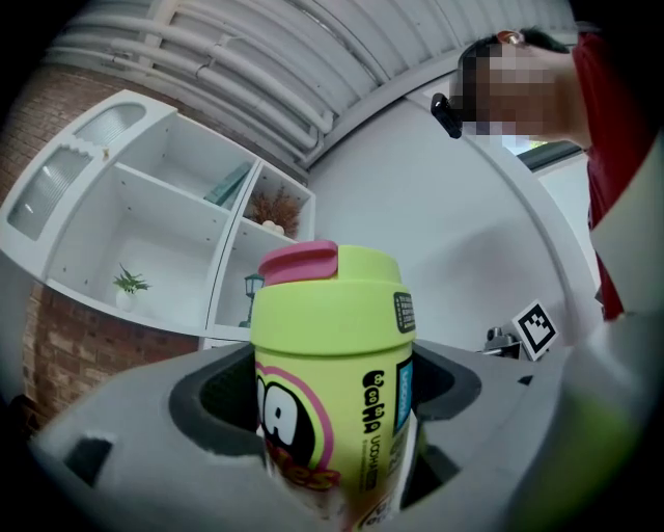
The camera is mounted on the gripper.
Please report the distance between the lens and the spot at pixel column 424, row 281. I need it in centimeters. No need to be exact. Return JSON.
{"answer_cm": 49}
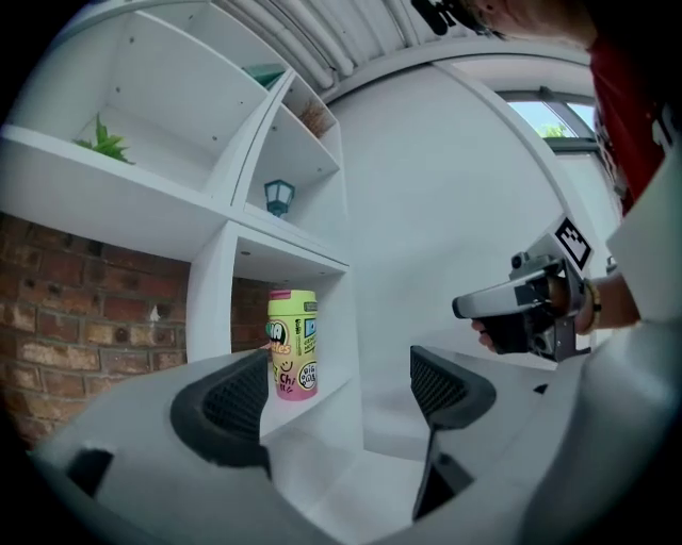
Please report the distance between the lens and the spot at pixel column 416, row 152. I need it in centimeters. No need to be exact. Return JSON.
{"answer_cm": 58}
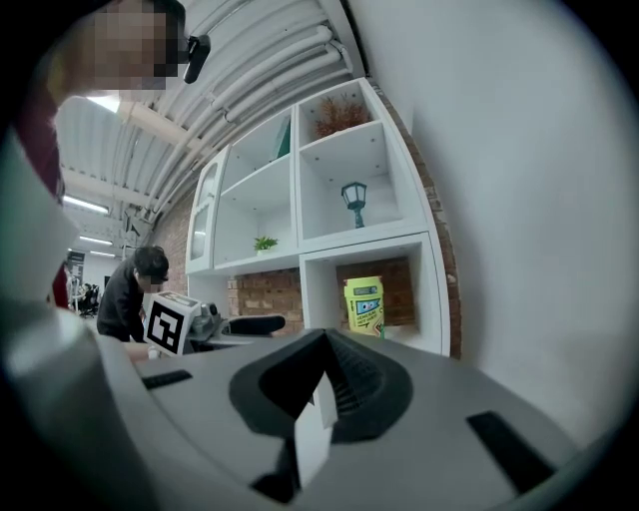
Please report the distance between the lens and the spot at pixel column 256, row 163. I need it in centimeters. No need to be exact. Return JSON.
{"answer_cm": 77}
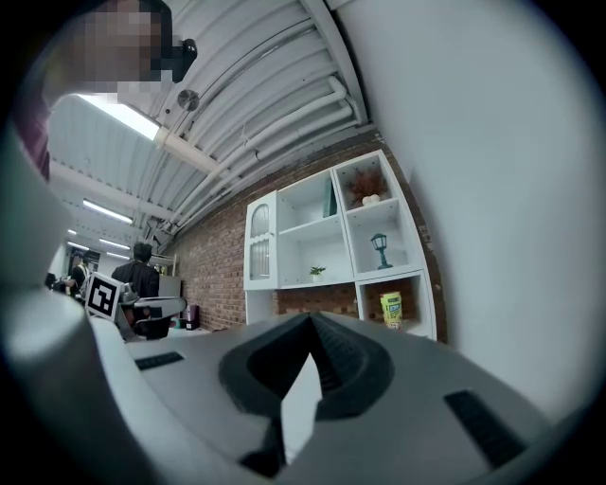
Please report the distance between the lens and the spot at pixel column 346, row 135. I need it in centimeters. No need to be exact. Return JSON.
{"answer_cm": 124}
